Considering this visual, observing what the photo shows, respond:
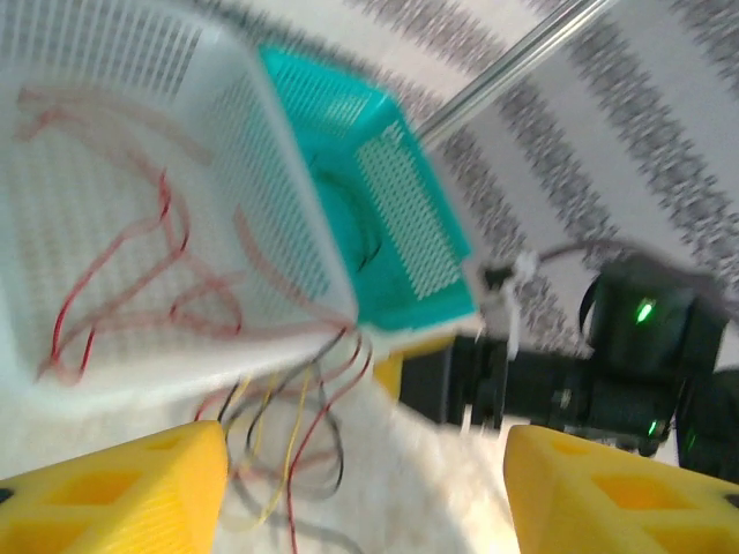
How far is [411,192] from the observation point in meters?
0.66

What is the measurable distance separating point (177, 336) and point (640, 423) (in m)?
0.35

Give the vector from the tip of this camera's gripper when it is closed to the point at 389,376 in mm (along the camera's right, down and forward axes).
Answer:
(19, 35, 235)

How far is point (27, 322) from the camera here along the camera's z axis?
315 millimetres

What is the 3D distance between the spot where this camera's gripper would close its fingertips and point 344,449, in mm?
394

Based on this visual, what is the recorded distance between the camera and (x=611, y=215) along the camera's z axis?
0.70m

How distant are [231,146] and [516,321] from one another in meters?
0.34

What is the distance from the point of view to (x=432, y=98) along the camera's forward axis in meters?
0.81

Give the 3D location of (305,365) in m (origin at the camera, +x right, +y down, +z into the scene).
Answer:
(-0.059, 0.088, 0.476)

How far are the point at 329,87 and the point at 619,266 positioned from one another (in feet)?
1.46

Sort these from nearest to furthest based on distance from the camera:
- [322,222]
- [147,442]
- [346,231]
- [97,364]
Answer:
[147,442]
[97,364]
[322,222]
[346,231]

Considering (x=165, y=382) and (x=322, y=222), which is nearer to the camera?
(x=165, y=382)

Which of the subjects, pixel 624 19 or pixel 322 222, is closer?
pixel 322 222

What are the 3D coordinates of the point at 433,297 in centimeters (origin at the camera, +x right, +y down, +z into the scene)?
(10.0, 2.3, 63.3)

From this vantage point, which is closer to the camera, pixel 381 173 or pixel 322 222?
pixel 322 222

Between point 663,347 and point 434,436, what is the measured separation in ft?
1.13

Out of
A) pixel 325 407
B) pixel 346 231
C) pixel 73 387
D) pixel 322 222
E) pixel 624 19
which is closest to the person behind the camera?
pixel 73 387

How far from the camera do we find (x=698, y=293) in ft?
0.85

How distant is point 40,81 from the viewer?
399 mm

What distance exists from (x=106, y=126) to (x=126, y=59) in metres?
0.07

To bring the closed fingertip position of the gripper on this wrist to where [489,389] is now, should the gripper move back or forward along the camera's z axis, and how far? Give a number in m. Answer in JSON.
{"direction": "forward", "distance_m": 0.209}

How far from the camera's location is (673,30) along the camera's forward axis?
633 mm

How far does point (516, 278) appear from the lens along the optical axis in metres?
0.33

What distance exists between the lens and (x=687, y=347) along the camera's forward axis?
0.878 feet

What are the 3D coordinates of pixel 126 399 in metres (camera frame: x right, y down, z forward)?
(-0.130, 0.066, 0.249)

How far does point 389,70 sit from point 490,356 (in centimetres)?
54.7

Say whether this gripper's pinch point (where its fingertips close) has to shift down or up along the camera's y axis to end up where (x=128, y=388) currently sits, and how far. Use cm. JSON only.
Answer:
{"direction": "down", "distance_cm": 2.5}
